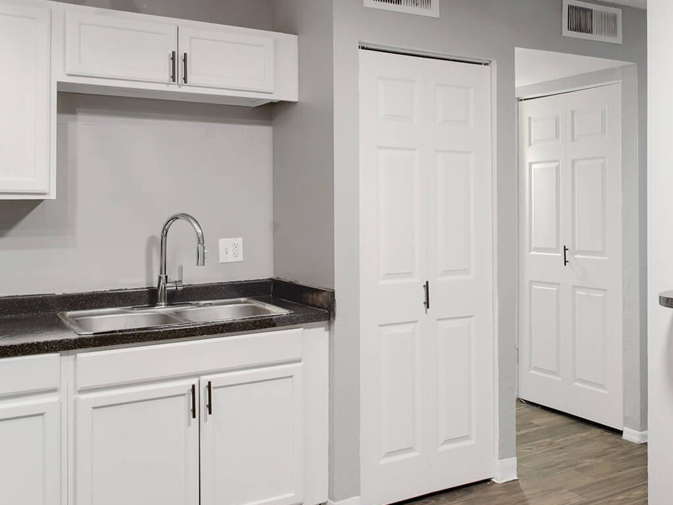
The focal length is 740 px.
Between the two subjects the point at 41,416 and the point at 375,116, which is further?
the point at 375,116

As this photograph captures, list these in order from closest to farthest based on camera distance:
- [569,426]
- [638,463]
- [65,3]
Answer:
1. [65,3]
2. [638,463]
3. [569,426]

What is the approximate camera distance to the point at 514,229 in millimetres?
3527

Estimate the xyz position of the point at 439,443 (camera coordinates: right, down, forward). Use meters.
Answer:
(0.50, 0.88, 3.44)

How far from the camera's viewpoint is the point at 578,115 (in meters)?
4.27

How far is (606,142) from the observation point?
4.08 meters

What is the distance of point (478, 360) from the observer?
11.5ft

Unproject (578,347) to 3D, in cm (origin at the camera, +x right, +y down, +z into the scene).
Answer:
(149, 58, 440)

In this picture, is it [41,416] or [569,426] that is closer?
[41,416]

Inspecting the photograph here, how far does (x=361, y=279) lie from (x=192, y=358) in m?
0.77

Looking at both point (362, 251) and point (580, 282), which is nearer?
point (362, 251)

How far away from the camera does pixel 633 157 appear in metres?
3.94

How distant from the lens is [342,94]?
310 cm

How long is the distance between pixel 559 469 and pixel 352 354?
4.37 feet

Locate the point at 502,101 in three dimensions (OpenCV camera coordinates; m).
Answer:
(0.81, -0.73, 3.46)

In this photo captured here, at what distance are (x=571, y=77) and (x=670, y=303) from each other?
2.22 meters

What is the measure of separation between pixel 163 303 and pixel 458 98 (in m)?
1.62

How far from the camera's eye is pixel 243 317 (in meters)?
3.08

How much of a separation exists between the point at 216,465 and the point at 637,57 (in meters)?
3.00

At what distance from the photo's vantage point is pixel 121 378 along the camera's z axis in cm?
278

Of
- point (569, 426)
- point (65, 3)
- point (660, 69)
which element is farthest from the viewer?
point (569, 426)

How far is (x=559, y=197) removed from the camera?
4458 millimetres

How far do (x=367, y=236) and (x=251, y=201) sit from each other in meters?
0.70
